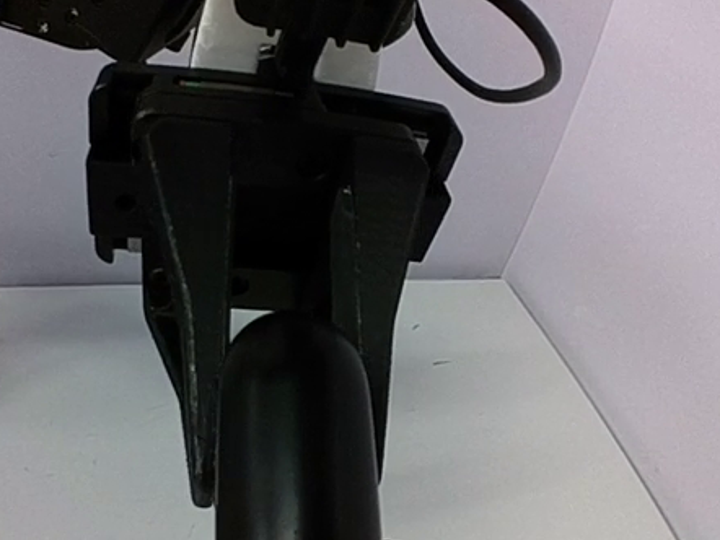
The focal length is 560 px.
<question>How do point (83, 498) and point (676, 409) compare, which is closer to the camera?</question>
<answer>point (83, 498)</answer>
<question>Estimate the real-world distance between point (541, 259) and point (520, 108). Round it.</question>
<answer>9in</answer>
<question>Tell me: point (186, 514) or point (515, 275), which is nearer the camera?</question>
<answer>point (186, 514)</answer>
